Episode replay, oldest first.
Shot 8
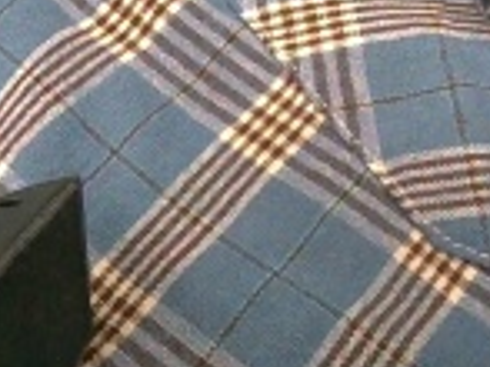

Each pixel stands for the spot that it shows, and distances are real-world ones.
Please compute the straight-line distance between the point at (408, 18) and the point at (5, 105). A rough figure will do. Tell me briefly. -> I get 3 in.
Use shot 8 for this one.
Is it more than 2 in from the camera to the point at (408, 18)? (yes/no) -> Yes
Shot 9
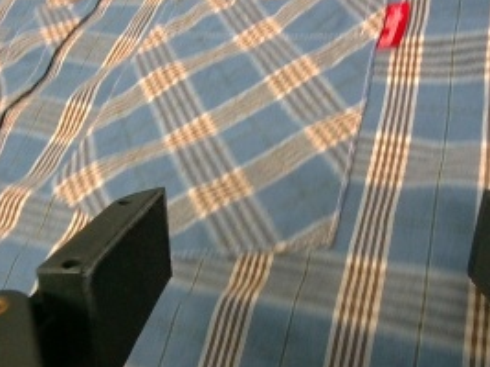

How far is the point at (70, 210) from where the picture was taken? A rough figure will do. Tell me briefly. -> I'd say 6 in.
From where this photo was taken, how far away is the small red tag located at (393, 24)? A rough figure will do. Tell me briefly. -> I'd say 6 in.
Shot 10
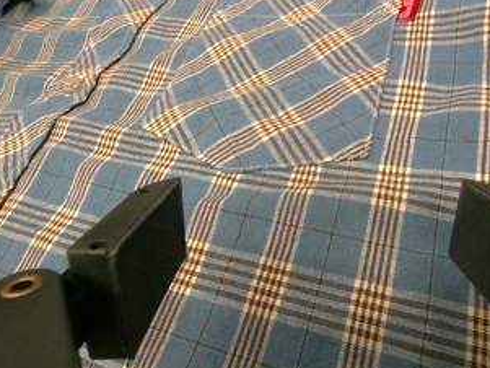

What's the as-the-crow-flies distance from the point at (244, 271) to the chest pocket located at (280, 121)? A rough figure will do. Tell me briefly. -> ~3 in
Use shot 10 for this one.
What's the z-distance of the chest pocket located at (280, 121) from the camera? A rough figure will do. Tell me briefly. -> 6 in, roughly.
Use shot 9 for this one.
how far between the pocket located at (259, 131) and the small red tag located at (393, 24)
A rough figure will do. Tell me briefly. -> Approximately 3 in.
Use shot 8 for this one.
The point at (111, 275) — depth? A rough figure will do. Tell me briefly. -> About 4 in.
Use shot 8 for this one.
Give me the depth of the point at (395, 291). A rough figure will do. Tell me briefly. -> Maybe 4 in.
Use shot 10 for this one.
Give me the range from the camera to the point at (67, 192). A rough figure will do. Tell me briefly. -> Maybe 7 in.
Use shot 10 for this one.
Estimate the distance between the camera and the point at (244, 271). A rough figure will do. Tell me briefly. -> Roughly 5 in from the viewpoint.
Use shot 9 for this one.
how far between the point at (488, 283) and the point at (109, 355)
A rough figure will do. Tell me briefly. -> approx 3 in
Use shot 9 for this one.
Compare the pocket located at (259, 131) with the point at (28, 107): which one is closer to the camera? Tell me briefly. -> The pocket located at (259, 131) is nearer.
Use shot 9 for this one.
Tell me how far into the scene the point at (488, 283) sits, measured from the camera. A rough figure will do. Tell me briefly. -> Approximately 3 in.
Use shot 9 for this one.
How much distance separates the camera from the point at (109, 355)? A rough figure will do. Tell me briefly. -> The depth is 3 in.
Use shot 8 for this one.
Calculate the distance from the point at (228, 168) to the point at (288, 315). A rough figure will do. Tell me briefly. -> They're about 1 in apart.
